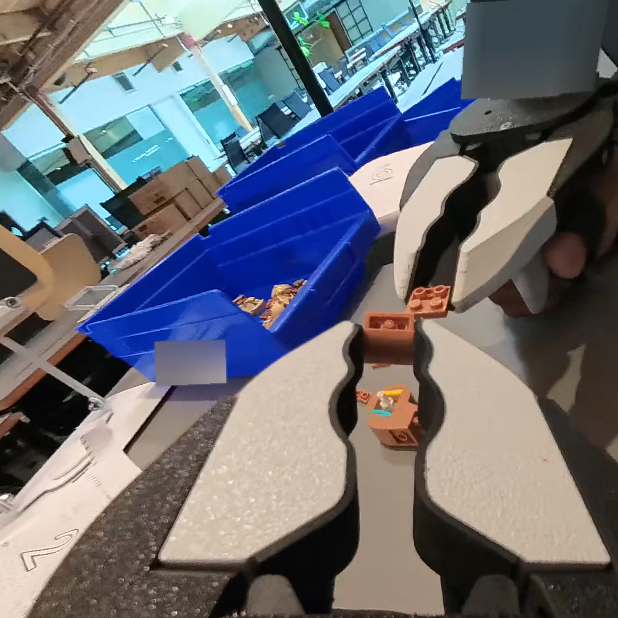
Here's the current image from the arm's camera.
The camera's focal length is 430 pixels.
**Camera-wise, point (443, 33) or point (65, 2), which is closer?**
point (443, 33)

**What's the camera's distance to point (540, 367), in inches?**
8.8

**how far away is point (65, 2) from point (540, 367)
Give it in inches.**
289.2

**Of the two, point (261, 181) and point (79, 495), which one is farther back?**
point (261, 181)

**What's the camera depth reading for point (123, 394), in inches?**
24.1

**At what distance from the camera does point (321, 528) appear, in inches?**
2.5

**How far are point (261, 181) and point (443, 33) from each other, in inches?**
215.2

